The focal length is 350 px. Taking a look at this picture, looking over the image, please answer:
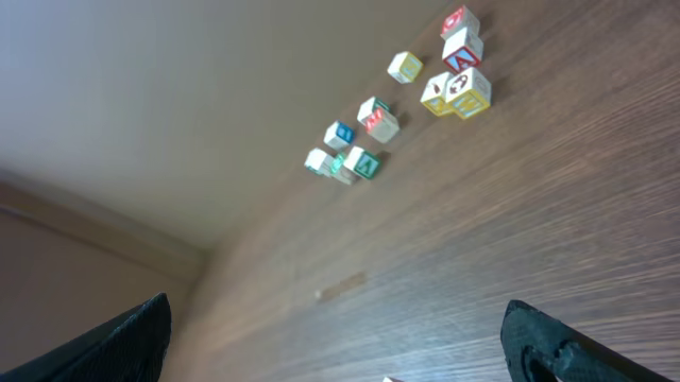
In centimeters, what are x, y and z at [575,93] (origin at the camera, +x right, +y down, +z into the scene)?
(17.3, -7.0, 24.8)

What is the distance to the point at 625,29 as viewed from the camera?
0.787 ft

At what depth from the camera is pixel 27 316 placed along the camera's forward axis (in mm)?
816

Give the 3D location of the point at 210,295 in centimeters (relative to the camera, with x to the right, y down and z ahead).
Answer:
(-29.4, 24.7, 80.4)

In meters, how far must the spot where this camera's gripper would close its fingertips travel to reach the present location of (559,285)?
0.163

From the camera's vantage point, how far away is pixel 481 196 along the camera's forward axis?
0.274 m

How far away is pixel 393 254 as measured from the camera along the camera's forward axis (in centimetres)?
33.0

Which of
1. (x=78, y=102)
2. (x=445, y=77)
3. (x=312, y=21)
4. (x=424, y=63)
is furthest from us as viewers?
(x=78, y=102)

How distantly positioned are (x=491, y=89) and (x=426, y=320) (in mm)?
222

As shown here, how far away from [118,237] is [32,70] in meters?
0.497

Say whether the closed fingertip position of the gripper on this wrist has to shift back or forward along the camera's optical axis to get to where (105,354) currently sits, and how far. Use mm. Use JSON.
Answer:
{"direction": "back", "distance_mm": 26}

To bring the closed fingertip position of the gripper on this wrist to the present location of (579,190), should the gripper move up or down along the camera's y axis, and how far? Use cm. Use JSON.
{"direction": "up", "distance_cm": 3.5}

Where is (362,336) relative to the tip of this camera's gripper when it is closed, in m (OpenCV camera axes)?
(0.024, 0.097, 0.214)

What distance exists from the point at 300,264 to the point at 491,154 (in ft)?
0.989

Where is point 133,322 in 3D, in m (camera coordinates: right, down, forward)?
(-0.046, 0.030, 0.078)

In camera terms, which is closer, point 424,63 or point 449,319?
point 449,319

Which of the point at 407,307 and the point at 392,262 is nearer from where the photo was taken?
the point at 407,307

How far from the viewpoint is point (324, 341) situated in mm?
352

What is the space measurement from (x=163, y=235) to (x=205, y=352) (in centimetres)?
53.1

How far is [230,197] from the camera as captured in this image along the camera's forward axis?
89.6cm

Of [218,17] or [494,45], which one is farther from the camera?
[218,17]

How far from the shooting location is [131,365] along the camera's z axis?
0.078 m

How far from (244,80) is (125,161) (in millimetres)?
415

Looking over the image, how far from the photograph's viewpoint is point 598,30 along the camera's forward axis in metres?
0.259

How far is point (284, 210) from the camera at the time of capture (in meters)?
0.659

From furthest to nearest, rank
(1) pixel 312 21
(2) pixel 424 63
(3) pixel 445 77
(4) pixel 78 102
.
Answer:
1. (4) pixel 78 102
2. (1) pixel 312 21
3. (2) pixel 424 63
4. (3) pixel 445 77

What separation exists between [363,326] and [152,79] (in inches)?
23.78
